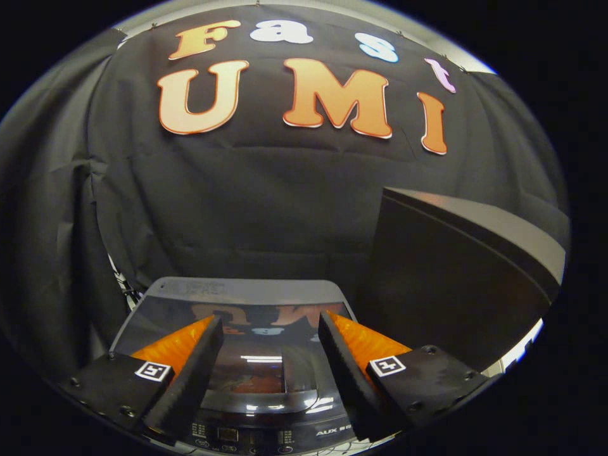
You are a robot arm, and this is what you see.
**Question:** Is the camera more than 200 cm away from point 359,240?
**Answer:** no

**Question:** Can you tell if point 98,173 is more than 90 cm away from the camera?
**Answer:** no

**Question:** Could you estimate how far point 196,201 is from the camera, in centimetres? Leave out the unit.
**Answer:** 63.4

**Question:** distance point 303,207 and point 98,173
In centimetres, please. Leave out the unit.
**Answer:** 76.2

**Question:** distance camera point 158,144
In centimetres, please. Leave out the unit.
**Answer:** 53.0

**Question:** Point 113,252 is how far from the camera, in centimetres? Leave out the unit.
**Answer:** 53.9

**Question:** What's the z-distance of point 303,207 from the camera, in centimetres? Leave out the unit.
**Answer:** 68.8

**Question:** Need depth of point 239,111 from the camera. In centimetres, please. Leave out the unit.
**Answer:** 52.5

